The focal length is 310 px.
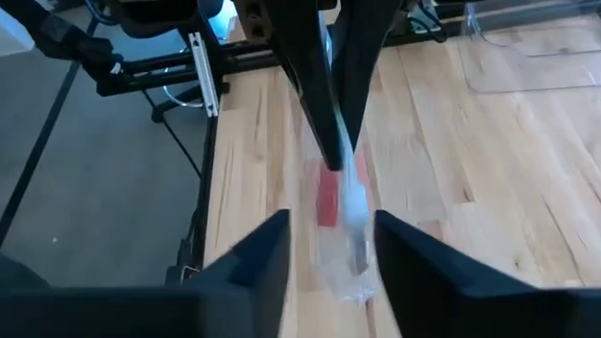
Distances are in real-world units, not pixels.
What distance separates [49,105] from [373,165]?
2.276 metres

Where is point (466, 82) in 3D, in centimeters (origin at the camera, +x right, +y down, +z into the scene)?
(29.2, -15.3, 54.0)

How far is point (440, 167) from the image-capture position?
0.472 metres

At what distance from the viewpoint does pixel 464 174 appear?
460 mm

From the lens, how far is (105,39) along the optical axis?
2.091ft

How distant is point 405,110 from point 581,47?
32.9 cm

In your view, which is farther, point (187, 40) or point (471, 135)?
point (187, 40)

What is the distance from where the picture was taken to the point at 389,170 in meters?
0.486

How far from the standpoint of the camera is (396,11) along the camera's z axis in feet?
0.379

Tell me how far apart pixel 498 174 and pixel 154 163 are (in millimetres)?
1516

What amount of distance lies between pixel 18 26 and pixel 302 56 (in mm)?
3125

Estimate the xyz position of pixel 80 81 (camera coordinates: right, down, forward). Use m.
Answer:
(-1.433, -0.571, 2.026)

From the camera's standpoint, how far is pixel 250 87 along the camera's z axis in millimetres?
628

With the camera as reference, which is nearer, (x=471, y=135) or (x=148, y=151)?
(x=471, y=135)

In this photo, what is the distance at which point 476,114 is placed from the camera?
0.505m

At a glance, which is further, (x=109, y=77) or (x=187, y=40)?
(x=109, y=77)

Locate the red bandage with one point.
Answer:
(327, 195)

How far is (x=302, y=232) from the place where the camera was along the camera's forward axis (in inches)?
18.17
